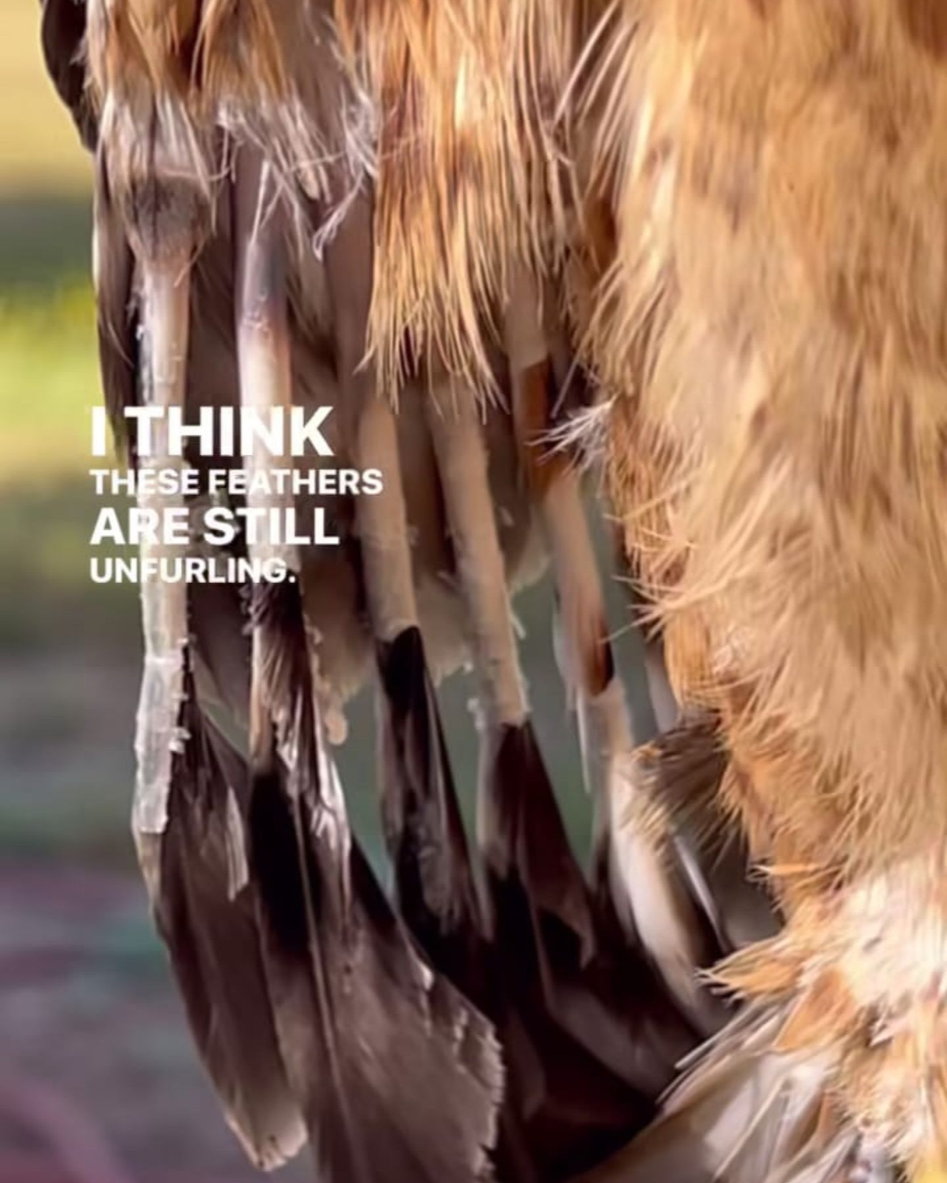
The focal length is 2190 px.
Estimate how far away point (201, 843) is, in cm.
19.3
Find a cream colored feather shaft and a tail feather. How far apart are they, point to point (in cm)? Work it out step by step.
Cream colored feather shaft: at (161, 594), depth ≈ 18.9 cm
Tail feather: at (220, 940), depth ≈ 19.4 cm
Difference across the image ≈ 3.1 cm
Depth difference = 19.4 - 18.9 = 0.5 cm
Straight-line distance = sqrt(difference across the image^2 + depth difference^2) = sqrt(3.1^2 + 0.5^2) = 3.1 cm
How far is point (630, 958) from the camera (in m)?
0.20
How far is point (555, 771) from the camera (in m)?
0.20
